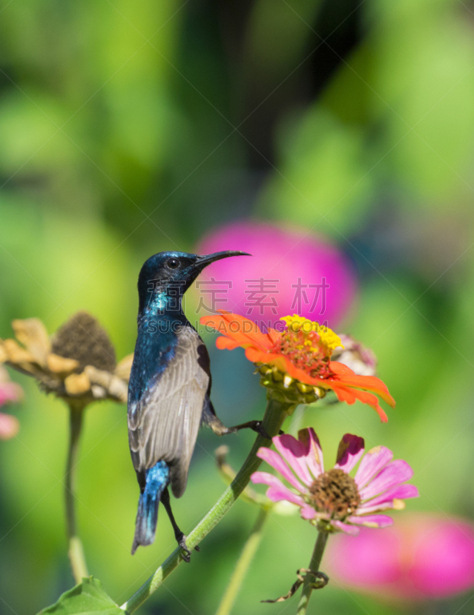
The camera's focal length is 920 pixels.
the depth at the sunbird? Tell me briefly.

The scene depth at the sunbird is 0.269 m.

